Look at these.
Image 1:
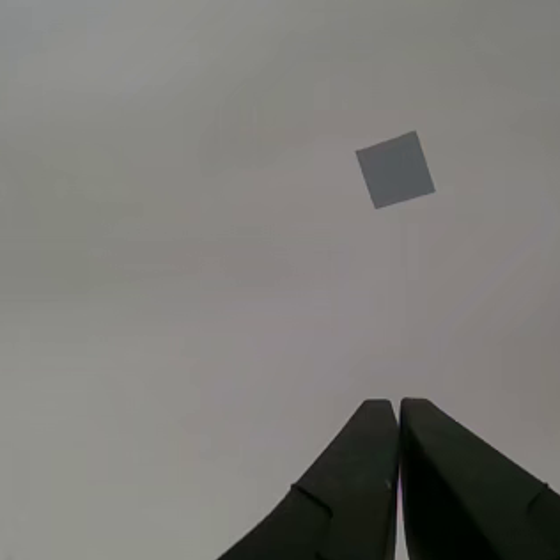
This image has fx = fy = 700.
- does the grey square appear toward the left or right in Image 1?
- Right
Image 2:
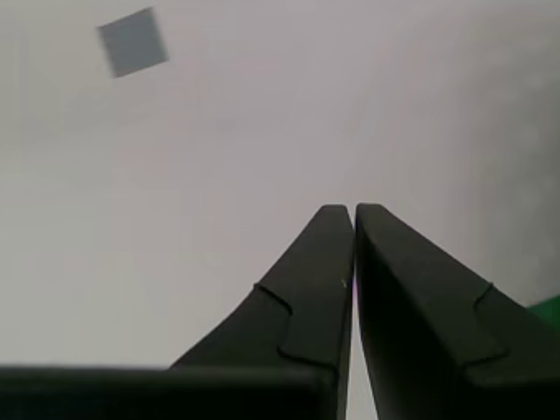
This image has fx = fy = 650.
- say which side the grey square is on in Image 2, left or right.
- Left
